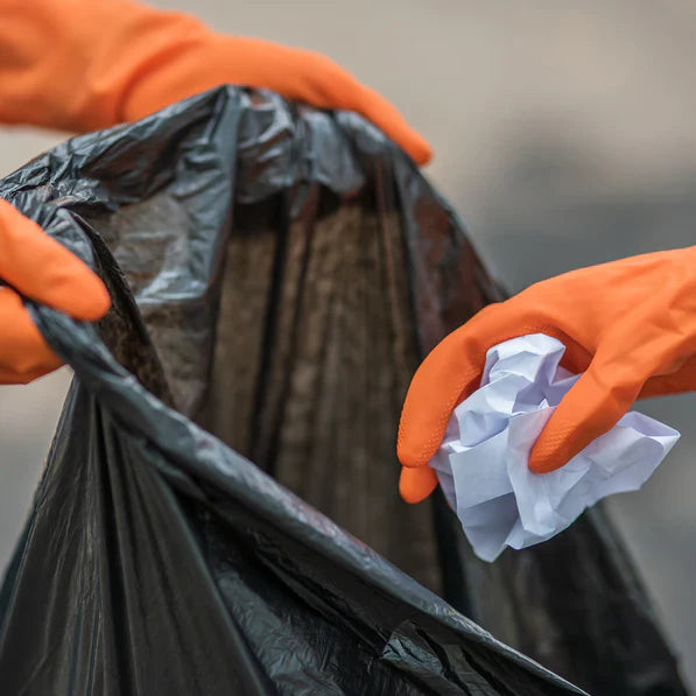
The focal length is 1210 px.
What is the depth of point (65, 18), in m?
0.643
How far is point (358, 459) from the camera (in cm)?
74.1
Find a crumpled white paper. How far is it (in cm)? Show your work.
Position in the image: (510, 441)
Edge pixels: (437, 476), (673, 429)
Span in pixels = sqrt((673 - 437)**2 + (476 - 429)**2) = 241 px
Real span ~ 10.5 cm
Depth = focal length * real span / span in pixels = 1210 * 10.5 / 241 = 52.7 cm
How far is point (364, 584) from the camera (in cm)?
49.8
